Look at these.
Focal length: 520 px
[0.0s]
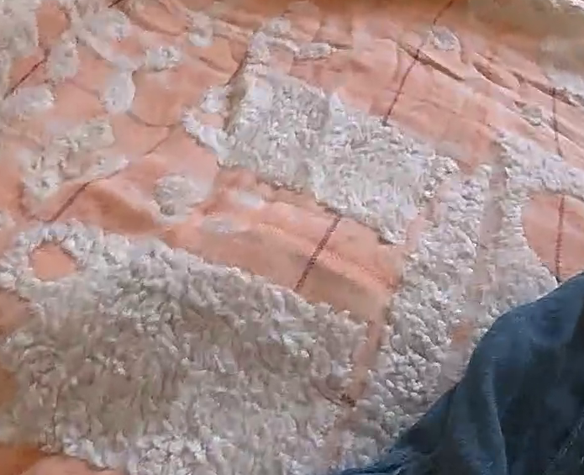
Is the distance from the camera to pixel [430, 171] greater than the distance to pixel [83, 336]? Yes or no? yes
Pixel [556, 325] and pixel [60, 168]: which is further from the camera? pixel [60, 168]
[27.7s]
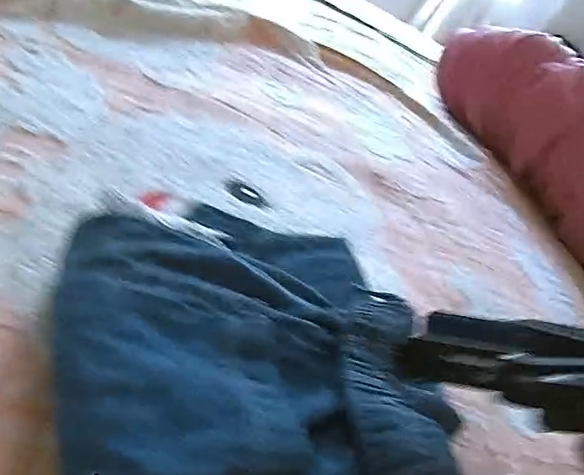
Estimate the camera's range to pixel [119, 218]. 21.7 cm
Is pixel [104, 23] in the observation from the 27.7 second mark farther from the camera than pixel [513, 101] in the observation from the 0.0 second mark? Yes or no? yes
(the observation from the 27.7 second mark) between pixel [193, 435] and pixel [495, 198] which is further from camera pixel [495, 198]
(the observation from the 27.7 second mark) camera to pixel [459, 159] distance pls 71.9 cm
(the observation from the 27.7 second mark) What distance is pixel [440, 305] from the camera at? 39.2 cm
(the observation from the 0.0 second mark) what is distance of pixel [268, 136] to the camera 19.6 cm
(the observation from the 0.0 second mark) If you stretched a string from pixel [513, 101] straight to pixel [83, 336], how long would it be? 22.7 cm
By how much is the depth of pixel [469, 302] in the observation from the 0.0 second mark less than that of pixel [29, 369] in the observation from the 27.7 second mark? 3.0 cm
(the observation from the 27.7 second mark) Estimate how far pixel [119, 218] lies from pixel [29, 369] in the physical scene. 7.5 cm
